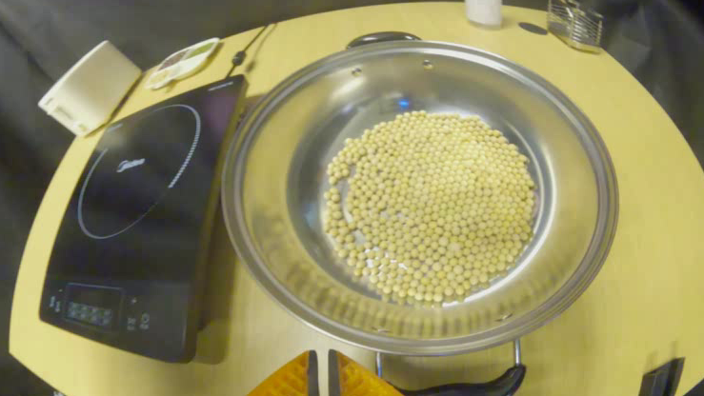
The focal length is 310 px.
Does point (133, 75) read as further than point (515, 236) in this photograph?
Yes

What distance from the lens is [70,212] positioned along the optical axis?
25.5 cm

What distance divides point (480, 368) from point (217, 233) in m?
0.254

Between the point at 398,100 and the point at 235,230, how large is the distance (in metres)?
0.207

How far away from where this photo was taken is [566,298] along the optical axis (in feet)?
0.442

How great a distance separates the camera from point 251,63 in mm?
457

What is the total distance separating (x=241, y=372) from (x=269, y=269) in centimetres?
11.2

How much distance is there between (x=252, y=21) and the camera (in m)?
0.540

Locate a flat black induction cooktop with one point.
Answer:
(137, 216)

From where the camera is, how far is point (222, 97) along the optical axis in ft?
0.984

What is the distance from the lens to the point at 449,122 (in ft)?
0.923

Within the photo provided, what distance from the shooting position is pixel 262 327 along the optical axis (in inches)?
8.20

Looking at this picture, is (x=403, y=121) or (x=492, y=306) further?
(x=403, y=121)

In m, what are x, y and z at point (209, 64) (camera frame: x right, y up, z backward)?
(-0.263, 0.305, -0.493)

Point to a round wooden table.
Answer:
(629,194)

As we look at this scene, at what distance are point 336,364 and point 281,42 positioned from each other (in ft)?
1.864

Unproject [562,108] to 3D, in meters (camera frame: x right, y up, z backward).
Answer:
(0.176, 0.089, -0.200)

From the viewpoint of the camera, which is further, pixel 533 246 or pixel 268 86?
pixel 268 86

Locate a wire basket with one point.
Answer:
(576, 23)

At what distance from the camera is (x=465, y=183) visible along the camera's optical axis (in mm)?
245
